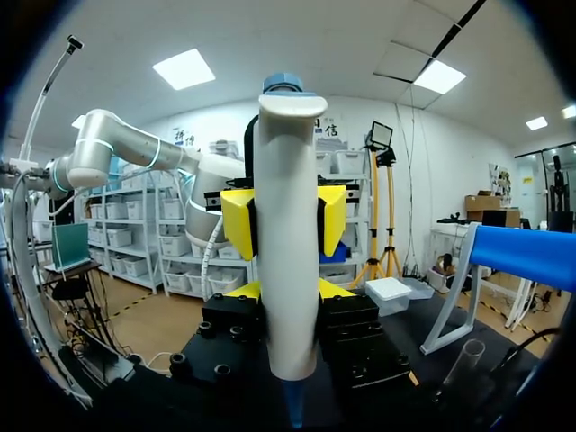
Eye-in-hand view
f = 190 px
Q1. Camera distance of the point at (x=396, y=66)? I need it in feet. Just the number.
A1. 5

Q2. 2 ft: is the point at (x=279, y=55) farther than that from the camera?
A2. yep

Q3. Is the point at (x=370, y=217) set back farther from the camera than the point at (x=411, y=298)?
A3. yep

Q4. Estimate the real-world distance between the point at (x=411, y=298) and the point at (x=411, y=237). I need it in feet. Just the number.
A4. 7

Q5. From the camera, how far is the point at (x=425, y=108)? I need it in feet. Just the number.
A5. 7

Q6. Does the point at (x=310, y=83) sit beyond the 20 ft mark from the camera?
A6. nope

Q7. Please report the distance between the lens and the point at (x=411, y=237). I need it in feet. Just the number.
A7. 7

